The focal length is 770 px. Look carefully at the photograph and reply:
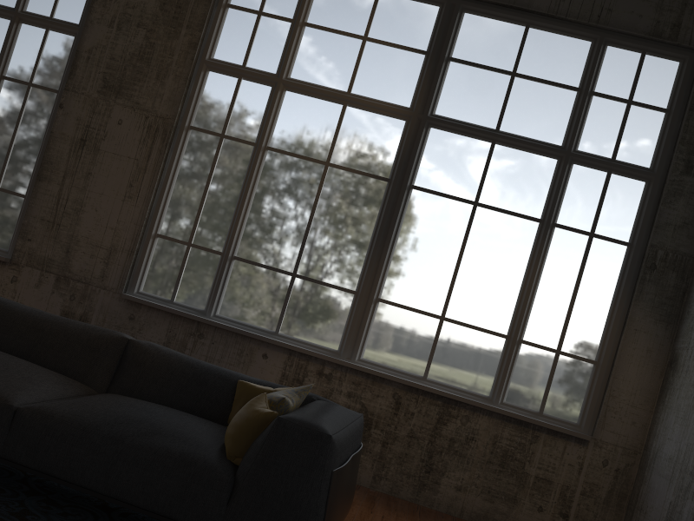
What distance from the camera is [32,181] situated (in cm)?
716

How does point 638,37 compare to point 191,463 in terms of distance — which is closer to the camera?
point 191,463

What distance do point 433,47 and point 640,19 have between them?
5.76ft

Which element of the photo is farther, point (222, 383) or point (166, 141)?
point (166, 141)

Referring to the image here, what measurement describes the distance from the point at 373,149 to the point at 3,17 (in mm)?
3822

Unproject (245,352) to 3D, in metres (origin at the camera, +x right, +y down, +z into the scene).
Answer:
(-0.89, 0.81, 6.73)

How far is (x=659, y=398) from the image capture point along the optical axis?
627cm

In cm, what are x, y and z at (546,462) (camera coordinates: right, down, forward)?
(166, 167, 635)

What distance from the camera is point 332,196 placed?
22.6 feet

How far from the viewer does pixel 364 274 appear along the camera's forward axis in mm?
6743

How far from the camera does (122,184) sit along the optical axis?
703cm

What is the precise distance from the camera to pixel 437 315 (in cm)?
665

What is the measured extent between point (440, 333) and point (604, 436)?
1.58 metres

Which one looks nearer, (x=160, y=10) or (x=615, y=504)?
(x=615, y=504)

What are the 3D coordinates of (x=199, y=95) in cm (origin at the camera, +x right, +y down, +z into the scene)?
(-136, -151, 711)

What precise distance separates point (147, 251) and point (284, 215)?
1299mm

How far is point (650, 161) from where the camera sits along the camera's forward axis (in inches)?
261

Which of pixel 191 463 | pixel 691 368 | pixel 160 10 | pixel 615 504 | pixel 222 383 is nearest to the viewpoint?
pixel 191 463

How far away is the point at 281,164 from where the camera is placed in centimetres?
696

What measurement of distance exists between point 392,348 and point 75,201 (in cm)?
321

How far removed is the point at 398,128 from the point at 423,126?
22cm

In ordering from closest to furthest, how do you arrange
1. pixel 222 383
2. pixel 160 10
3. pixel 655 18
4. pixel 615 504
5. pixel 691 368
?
1. pixel 222 383
2. pixel 691 368
3. pixel 615 504
4. pixel 655 18
5. pixel 160 10

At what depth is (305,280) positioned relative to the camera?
6816 mm
